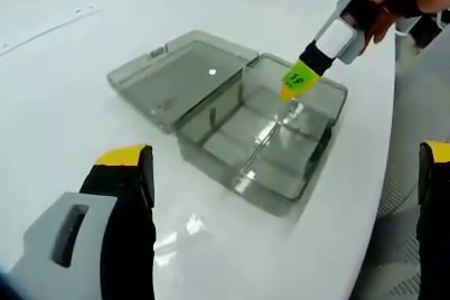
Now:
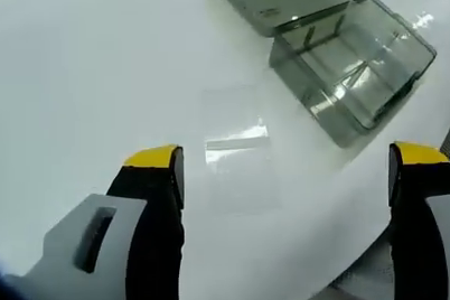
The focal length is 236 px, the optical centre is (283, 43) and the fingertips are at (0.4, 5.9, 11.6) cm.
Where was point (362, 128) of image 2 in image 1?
[288, 199]
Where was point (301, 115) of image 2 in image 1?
[229, 198]
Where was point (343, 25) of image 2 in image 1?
[244, 92]
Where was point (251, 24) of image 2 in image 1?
[151, 121]
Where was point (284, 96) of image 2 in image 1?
[207, 184]
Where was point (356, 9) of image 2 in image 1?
[252, 74]
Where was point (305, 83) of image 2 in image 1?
[219, 170]
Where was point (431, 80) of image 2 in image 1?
[350, 118]
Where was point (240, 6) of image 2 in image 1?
[137, 104]
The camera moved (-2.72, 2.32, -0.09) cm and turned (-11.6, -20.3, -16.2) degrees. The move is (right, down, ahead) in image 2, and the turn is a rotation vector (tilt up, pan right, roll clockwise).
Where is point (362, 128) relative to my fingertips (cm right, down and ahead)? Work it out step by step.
Same point in image 1: (288, 199)
Lens distortion: too large to triangulate
Depth by eye ~ 15.2 cm
Right of the camera ~ 5.5 cm
Down from the camera ~ 6.0 cm
From the fingertips = (right, down, depth) - fingertips = (5.5, 6.0, 15.2) - (0.4, 5.9, 11.6) = (5.1, 0.1, 3.6) cm
Would the fingertips close on that exact spot? no
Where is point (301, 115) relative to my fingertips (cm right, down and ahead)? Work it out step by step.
Same point in image 1: (229, 198)
Lens distortion: too large to triangulate
Depth by eye ~ 20.0 cm
Right of the camera ~ 1.6 cm
Down from the camera ~ 6.4 cm
From the fingertips = (right, down, depth) - fingertips = (1.6, 6.4, 20.0) - (0.4, 5.9, 11.6) = (1.2, 0.5, 8.4) cm
Would the fingertips close on that exact spot? no
